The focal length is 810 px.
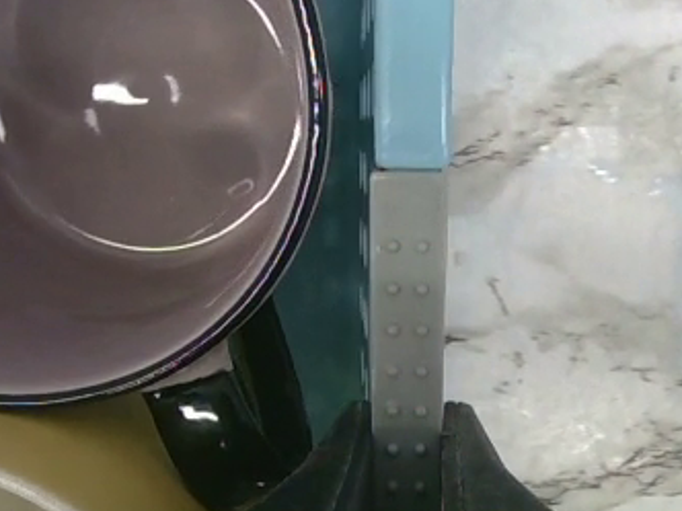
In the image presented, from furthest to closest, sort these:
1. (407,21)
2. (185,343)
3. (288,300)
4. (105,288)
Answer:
(288,300)
(105,288)
(185,343)
(407,21)

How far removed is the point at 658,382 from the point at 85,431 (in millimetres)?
144

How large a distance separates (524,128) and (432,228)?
0.303ft

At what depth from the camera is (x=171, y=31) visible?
185 millimetres

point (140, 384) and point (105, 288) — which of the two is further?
point (105, 288)

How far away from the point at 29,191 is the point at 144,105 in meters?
0.03

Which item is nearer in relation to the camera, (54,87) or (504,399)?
(54,87)

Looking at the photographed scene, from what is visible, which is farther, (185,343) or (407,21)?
(185,343)

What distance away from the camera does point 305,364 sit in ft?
0.64

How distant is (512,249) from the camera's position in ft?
0.66

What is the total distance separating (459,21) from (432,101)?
0.09 meters

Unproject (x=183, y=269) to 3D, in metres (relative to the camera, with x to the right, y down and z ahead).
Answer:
(-0.034, 0.003, 0.185)

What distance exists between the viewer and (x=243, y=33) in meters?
0.18

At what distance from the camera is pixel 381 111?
4.45 inches

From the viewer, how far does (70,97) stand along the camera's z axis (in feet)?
0.61

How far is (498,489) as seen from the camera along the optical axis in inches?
3.78

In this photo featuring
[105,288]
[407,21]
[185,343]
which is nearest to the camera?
[407,21]

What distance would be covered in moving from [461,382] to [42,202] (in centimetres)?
10.8

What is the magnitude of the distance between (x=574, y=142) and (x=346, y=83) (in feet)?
0.19

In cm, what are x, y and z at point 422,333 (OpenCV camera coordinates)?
(1.2, 1.1, 11.7)

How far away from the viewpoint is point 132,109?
0.19 m

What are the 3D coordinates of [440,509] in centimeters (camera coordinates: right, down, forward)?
(1.5, 3.9, 12.0)

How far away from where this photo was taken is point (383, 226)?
0.12 metres
